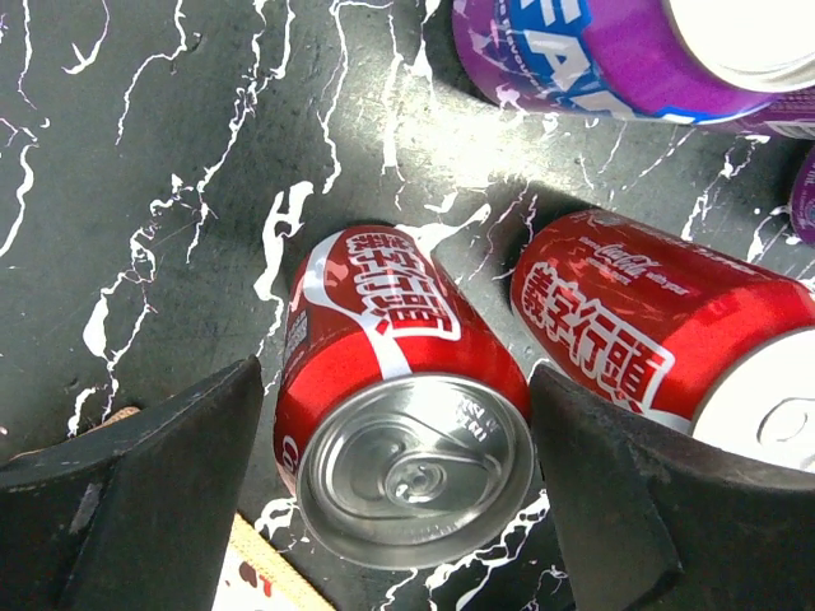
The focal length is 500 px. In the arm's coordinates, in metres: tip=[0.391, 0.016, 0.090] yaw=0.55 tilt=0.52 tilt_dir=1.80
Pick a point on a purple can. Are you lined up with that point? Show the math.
Purple can: pixel (615, 57)
Going straight down, the gripper lands at: (392, 372)
Error right in the image ≈ 0.039 m
Error up in the image ≈ 0.083 m
Image right, in the arm's axes = (cos(yaw), sin(yaw)) = (cos(0.55), sin(0.55)) = (0.853, 0.523)
Image up, in the arm's axes = (-sin(yaw), cos(yaw)) = (-0.523, 0.853)
Move = error right × image right + error up × image up = 0.039 × (0.853, 0.523) + 0.083 × (-0.523, 0.853) = (-0.010, 0.091) m
Target = tip + move = (0.391, 0.016) + (-0.010, 0.091) = (0.381, 0.107) m
Length of the move = √((-0.010)² + 0.091²) = 0.092 m
Lined up (within 0.02 m)? 0.092 ≥ 0.02, so no
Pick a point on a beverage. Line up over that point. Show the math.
Beverage: pixel (403, 442)
Going straight down, the gripper lands at: (392, 372)
Error right in the image ≈ -0.004 m
Error up in the image ≈ 0.006 m, ignoring height (the point only appears below the landing spot because of the viewpoint)
Image right, in the arm's axes = (cos(yaw), sin(yaw)) = (cos(0.55), sin(0.55)) = (0.853, 0.523)
Image up, in the arm's axes = (-sin(yaw), cos(yaw)) = (-0.523, 0.853)
Move = error right × image right + error up × image up = -0.004 × (0.853, 0.523) + 0.006 × (-0.523, 0.853) = (-0.007, 0.003) m
Target = tip + move = (0.391, 0.016) + (-0.007, 0.003) = (0.384, 0.019) m
Length of the move = √((-0.007)² + 0.003²) = 0.008 m
Lined up before the move (within 0.02 m)? 0.008 < 0.02, so yes
